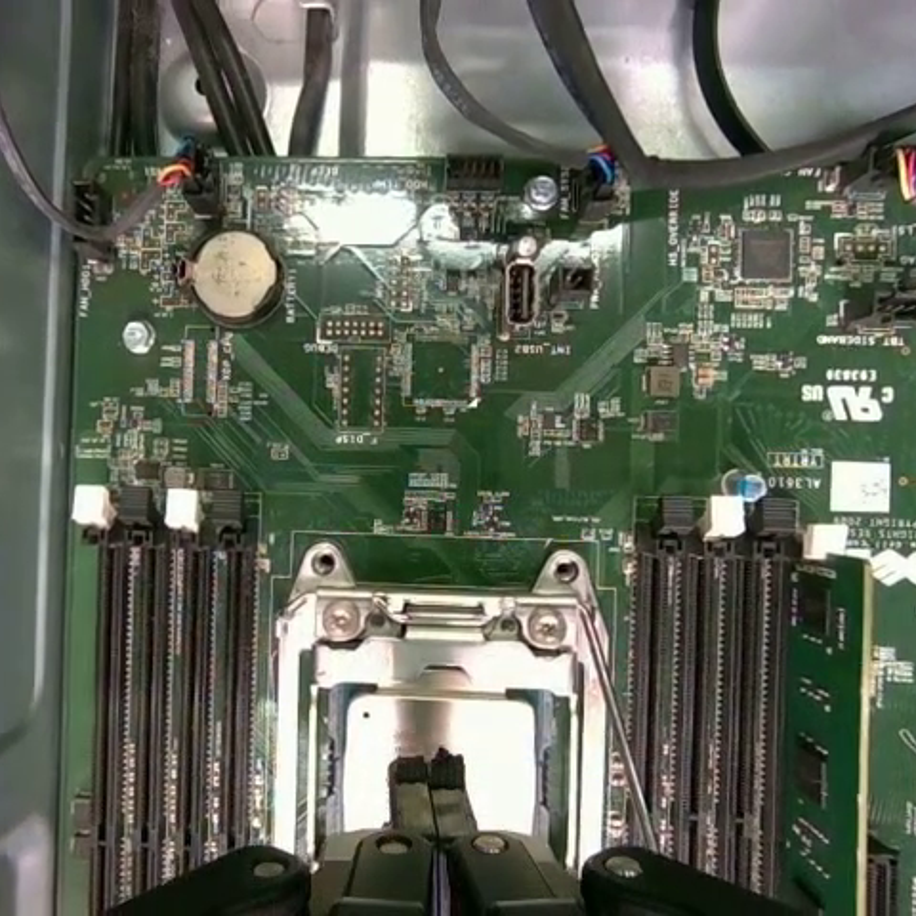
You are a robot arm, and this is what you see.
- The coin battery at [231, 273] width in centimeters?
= 2.3
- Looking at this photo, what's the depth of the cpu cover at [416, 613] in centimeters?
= 17.0
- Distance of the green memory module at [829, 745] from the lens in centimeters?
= 14.9
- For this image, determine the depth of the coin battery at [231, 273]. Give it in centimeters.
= 17.4
